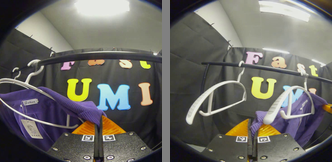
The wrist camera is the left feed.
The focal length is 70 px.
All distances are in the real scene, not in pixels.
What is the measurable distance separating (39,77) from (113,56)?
124.1 cm

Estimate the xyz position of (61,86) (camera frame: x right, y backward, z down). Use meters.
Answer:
(-0.270, -0.966, 0.076)

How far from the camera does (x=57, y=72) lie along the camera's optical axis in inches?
43.57

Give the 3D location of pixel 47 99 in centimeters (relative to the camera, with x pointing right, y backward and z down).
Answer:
(-9.3, -17.3, 5.4)

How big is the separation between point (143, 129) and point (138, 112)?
29.8 cm

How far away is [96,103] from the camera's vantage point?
2.266 ft

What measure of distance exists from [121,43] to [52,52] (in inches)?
90.25

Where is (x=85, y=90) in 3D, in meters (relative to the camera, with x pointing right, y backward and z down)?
(0.050, -0.805, 0.122)

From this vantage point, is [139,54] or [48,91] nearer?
[139,54]

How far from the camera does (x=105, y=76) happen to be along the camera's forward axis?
79.1 centimetres

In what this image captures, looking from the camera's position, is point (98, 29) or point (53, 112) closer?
point (53, 112)

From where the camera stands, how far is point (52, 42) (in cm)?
182.7

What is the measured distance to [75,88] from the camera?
0.871 metres

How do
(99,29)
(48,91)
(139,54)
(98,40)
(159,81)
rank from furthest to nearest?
(98,40) > (99,29) > (159,81) > (48,91) > (139,54)

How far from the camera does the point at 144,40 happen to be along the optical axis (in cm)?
139.9

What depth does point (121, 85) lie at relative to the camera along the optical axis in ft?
2.211

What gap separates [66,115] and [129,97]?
0.679 metres

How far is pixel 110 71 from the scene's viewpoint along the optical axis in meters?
0.793

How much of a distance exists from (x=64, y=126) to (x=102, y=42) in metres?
2.722

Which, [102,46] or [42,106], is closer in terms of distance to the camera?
[42,106]

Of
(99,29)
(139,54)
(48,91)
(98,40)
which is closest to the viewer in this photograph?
(139,54)

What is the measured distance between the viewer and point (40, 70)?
0.199 meters

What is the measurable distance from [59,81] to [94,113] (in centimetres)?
96.2
